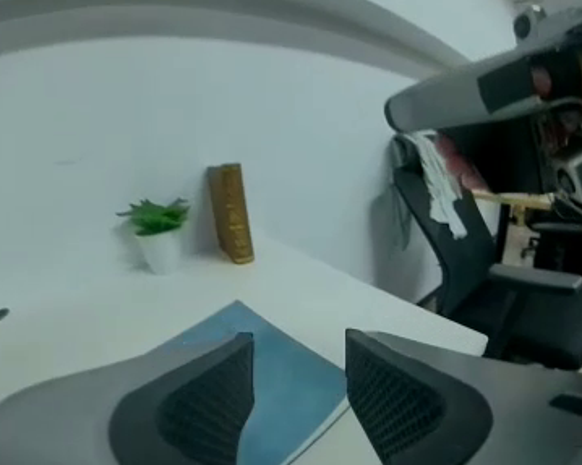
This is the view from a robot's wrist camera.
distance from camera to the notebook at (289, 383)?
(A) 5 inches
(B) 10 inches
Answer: B
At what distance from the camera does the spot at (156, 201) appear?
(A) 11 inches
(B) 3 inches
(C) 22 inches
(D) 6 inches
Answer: C
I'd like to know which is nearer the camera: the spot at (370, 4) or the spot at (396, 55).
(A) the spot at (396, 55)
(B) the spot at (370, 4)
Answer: B
